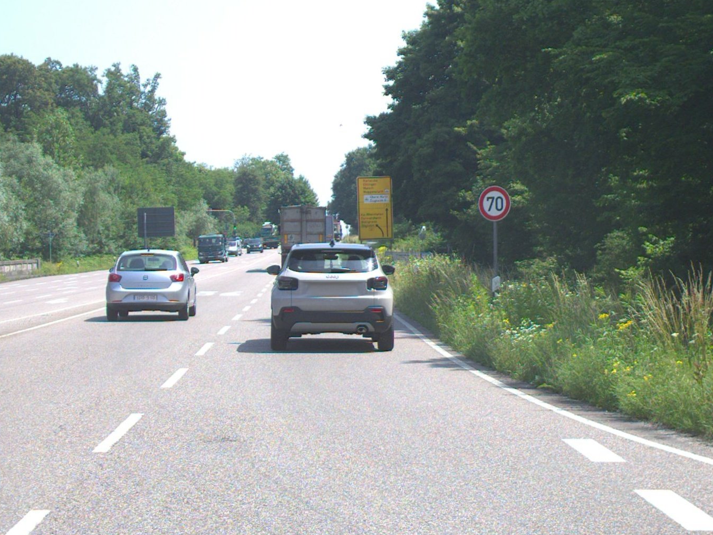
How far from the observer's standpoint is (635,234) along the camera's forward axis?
56.6 metres

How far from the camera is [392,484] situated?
38.7ft

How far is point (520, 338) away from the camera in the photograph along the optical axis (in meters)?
21.2

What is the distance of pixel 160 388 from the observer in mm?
19304

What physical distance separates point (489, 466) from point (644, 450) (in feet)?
5.52

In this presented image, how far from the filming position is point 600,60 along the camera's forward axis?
104 feet

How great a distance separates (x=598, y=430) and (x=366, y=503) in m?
4.69

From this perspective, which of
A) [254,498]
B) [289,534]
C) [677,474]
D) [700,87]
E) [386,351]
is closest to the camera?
[289,534]

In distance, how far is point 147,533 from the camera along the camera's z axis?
9.77m

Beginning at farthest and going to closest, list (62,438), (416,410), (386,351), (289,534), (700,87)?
(700,87), (386,351), (416,410), (62,438), (289,534)

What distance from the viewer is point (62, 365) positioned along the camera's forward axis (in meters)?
22.7

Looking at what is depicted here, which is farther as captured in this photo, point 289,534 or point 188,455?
point 188,455

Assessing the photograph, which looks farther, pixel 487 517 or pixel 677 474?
pixel 677 474

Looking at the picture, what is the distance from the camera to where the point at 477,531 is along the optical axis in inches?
390

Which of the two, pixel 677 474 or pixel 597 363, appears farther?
pixel 597 363

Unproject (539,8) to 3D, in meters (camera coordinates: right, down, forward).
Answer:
(3.50, -4.92, 34.63)

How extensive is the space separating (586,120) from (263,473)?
78.9 feet

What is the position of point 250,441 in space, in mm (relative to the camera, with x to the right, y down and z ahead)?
(-837, 1365, 14230)

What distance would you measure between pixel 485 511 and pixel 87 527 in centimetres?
237

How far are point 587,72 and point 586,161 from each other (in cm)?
343

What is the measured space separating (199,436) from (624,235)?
51.9 metres

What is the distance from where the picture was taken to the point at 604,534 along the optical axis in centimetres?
982

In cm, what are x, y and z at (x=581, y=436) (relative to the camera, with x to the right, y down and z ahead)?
(186, 139, 1497)
